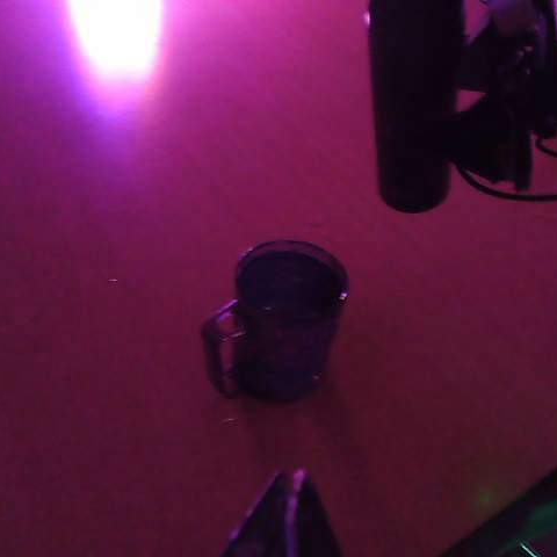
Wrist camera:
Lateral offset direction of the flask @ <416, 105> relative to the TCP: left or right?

Right.

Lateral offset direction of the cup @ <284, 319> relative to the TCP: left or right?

Left.

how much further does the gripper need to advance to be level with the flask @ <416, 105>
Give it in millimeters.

Around 321 mm.

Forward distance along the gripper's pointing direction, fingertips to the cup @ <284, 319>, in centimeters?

Around 21.8 cm.

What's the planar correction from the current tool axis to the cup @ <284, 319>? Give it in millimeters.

Left 29 mm and down 107 mm.

